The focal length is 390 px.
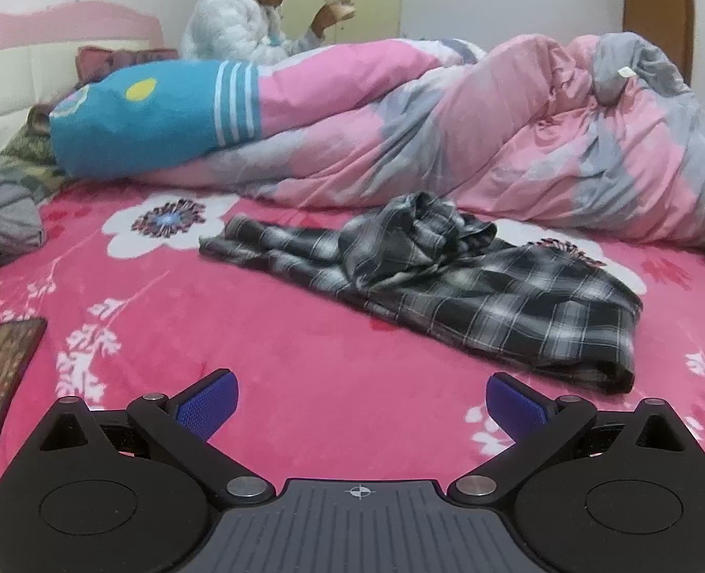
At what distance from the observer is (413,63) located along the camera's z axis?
0.654 m

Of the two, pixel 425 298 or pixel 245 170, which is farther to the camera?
pixel 245 170

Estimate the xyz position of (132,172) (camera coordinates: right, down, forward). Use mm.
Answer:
(-435, -222, 651)

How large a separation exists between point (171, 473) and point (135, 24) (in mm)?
1710

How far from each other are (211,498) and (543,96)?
30.34 inches

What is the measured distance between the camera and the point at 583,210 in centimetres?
53.1

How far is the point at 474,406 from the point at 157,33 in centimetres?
177.7

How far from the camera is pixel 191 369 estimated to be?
0.284 metres

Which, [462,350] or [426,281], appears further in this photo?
[426,281]

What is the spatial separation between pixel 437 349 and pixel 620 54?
2.406 ft

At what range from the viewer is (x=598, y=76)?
578 millimetres

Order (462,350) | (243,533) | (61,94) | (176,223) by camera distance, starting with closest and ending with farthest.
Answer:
(243,533), (462,350), (176,223), (61,94)

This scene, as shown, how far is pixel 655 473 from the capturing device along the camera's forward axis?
53 millimetres

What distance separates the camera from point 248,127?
1.937 feet

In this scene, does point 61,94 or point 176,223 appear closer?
point 176,223

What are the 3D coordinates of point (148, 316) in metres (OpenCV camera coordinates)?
(-0.199, 0.029, 0.340)

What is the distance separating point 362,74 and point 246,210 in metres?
0.322

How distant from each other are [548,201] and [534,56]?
29.5 cm

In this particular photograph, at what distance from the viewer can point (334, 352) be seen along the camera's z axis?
0.310m

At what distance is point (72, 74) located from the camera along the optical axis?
854 mm

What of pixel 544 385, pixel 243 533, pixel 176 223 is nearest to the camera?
pixel 243 533

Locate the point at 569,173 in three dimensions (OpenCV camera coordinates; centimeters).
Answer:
(34.1, -17.9, 52.4)

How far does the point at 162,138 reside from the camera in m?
0.587
